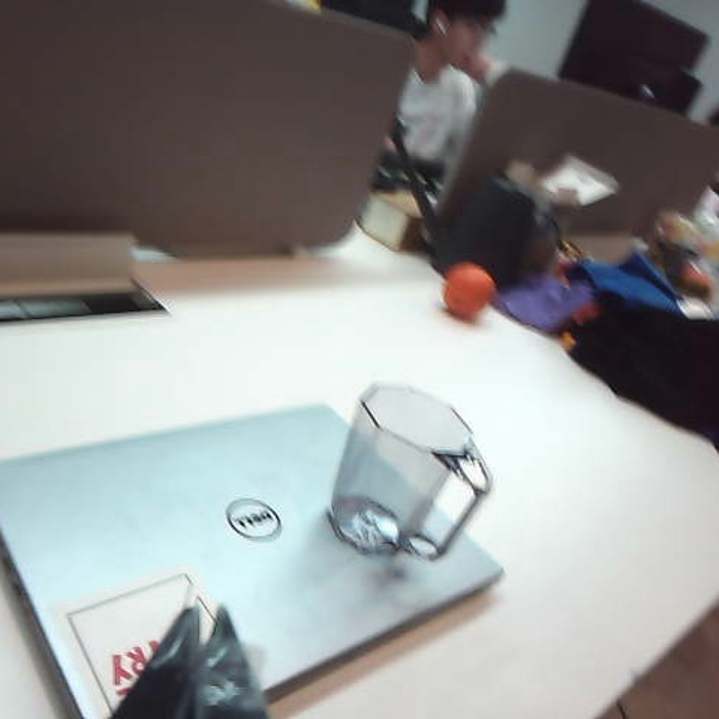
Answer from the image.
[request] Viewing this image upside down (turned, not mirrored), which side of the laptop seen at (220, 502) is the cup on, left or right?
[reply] left
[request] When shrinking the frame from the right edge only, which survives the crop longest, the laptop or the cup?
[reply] the laptop
